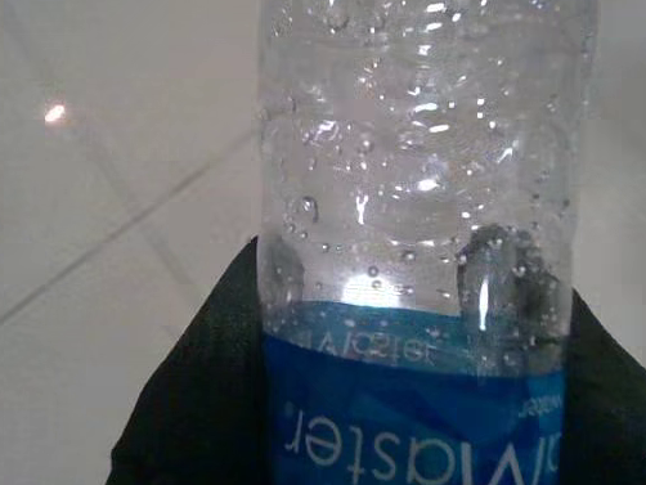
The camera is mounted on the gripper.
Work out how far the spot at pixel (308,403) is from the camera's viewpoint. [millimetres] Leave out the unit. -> 65
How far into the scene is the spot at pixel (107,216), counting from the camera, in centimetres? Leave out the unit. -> 71.5
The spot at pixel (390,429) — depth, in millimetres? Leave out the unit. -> 62
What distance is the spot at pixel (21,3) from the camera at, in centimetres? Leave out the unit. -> 81.3
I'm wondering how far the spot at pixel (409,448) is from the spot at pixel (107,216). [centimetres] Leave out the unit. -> 72.3
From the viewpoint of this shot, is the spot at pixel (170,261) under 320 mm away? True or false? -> false
